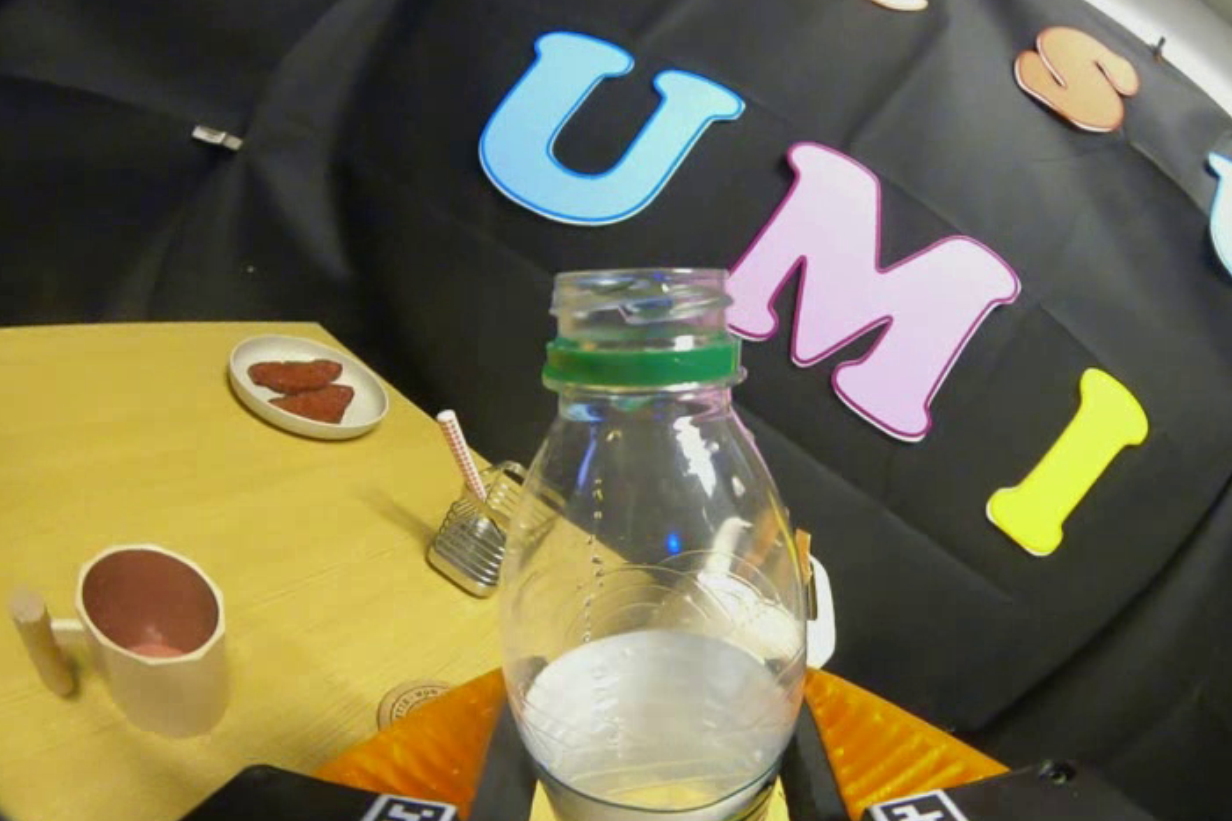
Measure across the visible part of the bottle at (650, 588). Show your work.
Actual size ≈ 5.3 cm
Opposite edges: (501, 588), (802, 588)
Size in pixels = 802 − 501 = 301 px
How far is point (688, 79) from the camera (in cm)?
66.1
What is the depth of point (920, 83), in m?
0.62
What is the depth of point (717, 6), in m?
0.63
